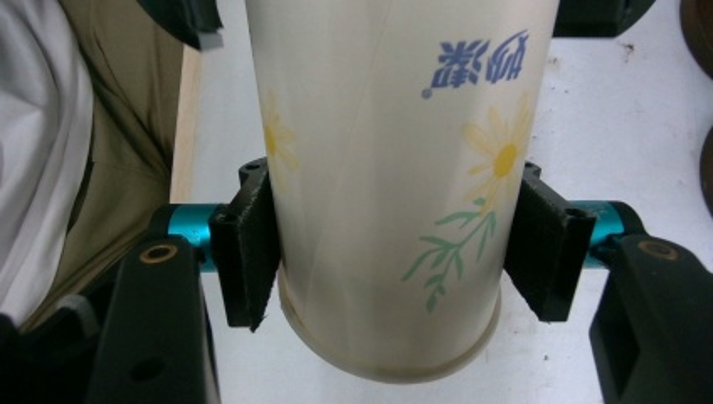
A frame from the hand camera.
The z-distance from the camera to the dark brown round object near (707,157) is 21.4 cm.
